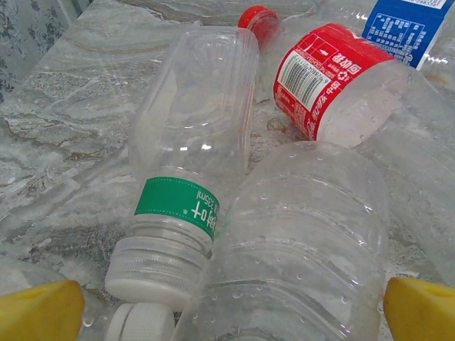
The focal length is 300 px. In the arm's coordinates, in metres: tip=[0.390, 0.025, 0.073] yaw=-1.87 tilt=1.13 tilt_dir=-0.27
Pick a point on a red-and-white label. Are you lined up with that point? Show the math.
Red-and-white label: at (329, 55)
Going straight down, the gripper lands at: (238, 337)
Gap right in the picture: about 0.052 m
Gap up in the picture: about 0.122 m
Picture right, in the arm's axes = (cos(yaw), sin(yaw)) = (cos(-1.87), sin(-1.87)) = (-0.295, -0.956)
Picture up, in the arm's axes = (-sin(yaw), cos(yaw)) = (0.956, -0.295)
Move = gap right * picture right + gap up * picture up = 0.052 * (-0.295, -0.956) + 0.122 * (0.956, -0.295) = (0.101, -0.086) m
Goal = tip + move = (0.390, 0.025) + (0.101, -0.086) = (0.491, -0.061) m
Length of the move = sqrt(0.101^2 + (-0.086)^2) = 0.133 m
Lined up (within 0.02 m)? 0.133 >= 0.02, so no
